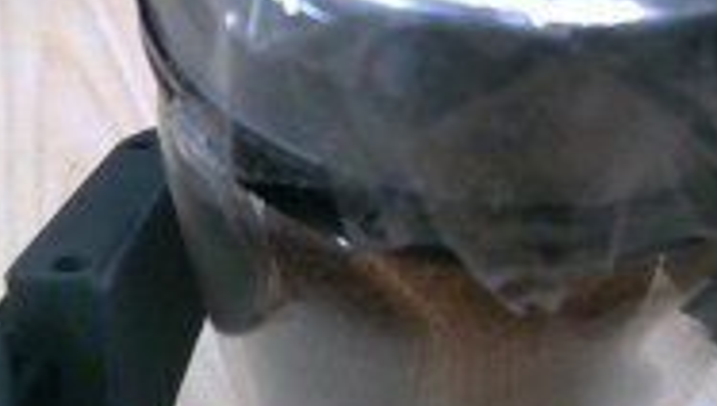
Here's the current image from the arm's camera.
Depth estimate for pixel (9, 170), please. 0.170 metres
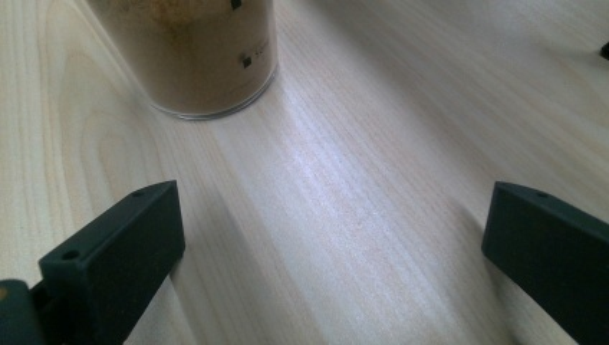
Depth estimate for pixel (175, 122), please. 0.170 metres
